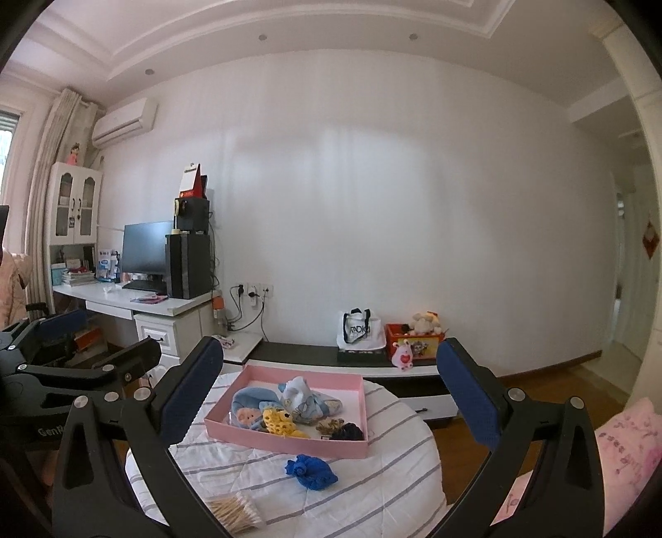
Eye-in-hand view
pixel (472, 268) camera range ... 5.1 feet
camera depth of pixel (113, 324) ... 5.8 feet
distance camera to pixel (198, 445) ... 1.1 feet
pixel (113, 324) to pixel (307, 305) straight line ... 6.4 feet
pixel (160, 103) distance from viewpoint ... 5.1 feet
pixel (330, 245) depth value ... 5.2 feet
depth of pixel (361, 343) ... 4.9 feet
